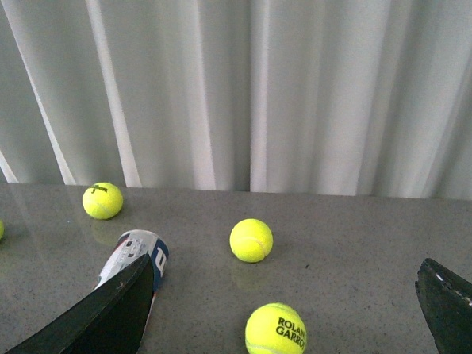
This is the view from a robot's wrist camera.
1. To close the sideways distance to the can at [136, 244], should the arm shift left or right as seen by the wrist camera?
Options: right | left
left
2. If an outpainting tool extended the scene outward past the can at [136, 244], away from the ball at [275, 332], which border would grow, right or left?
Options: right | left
left
